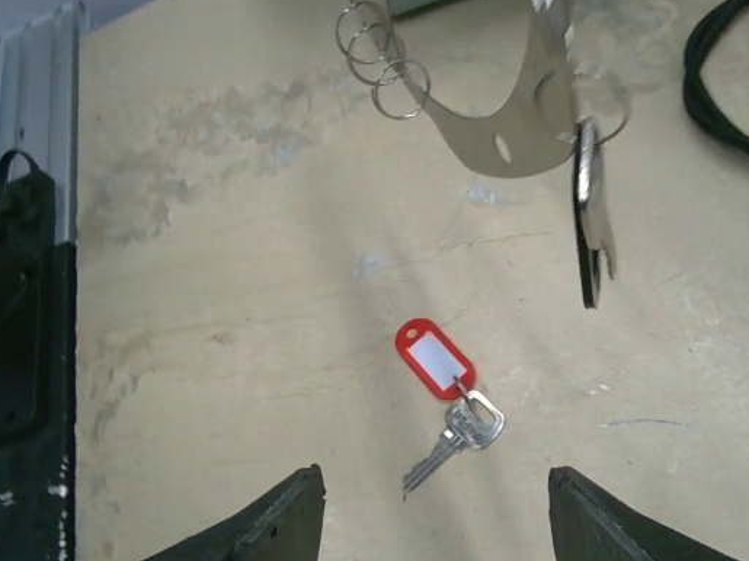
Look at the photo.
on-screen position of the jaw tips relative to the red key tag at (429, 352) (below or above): below
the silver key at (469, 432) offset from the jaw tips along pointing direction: 8.0 cm
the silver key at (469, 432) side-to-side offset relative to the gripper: right 1.3 cm
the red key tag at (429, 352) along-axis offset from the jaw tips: 11.9 cm
